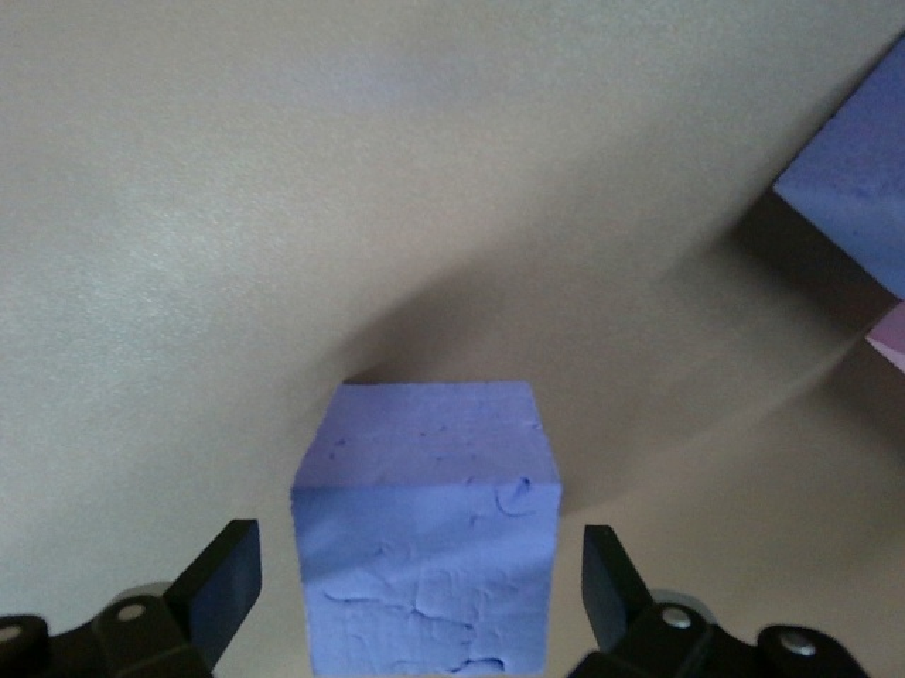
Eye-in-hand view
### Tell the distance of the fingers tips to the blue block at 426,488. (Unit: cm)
approx. 5.2 centimetres

